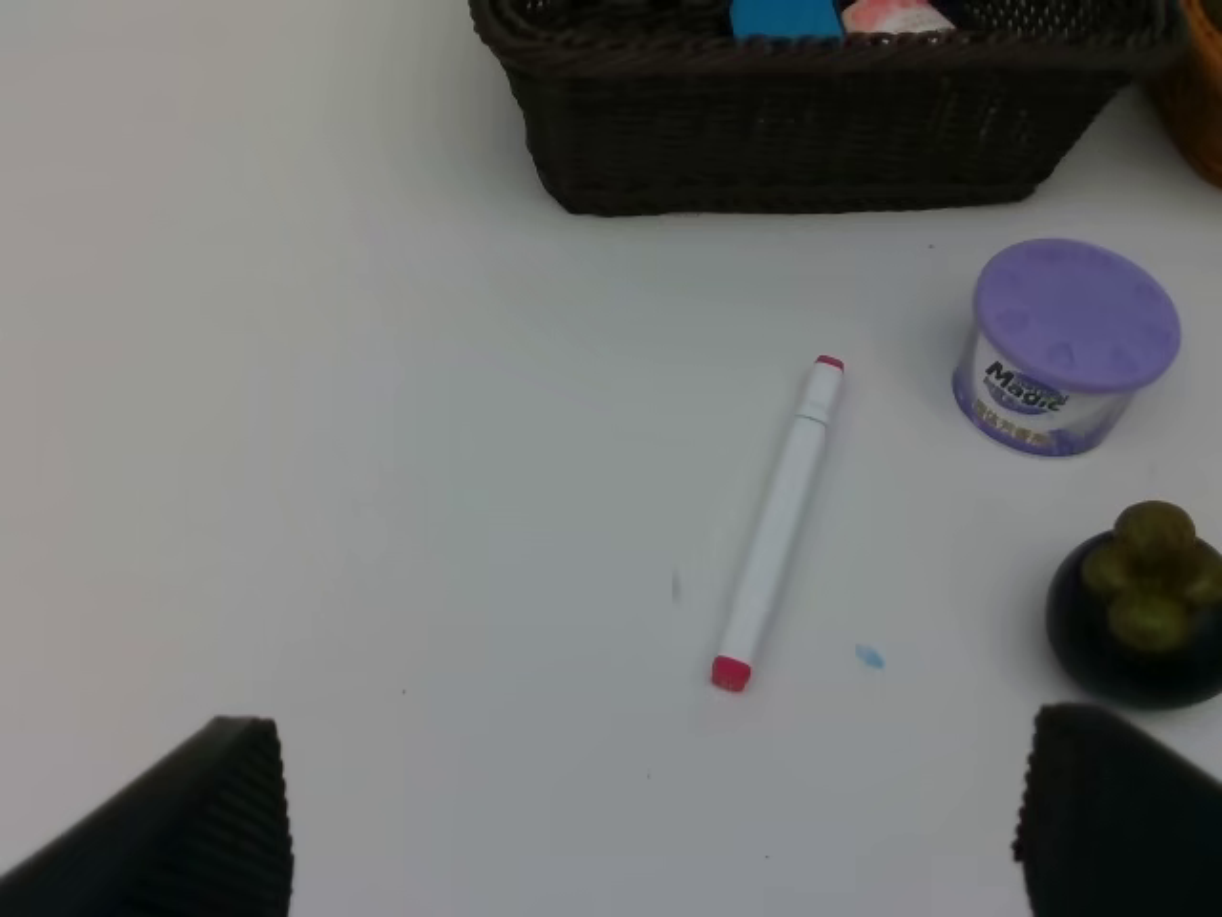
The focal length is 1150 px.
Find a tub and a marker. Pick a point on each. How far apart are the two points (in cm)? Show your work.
Tub: pixel (1068, 348), depth ≈ 44.2 cm
Marker: pixel (778, 526), depth ≈ 43.8 cm
Gap in the image plane ≈ 12.9 cm
Depth gap = 44.2 - 43.8 = 0.4 cm
Straight-line distance = sqrt(gap in the image plane^2 + depth gap^2) = sqrt(12.9^2 + 0.4^2) = 12.9 cm
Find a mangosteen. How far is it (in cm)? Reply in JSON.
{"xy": [1140, 602], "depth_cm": 37.8}
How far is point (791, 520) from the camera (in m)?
0.440
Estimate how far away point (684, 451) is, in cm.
47.4
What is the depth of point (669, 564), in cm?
44.0
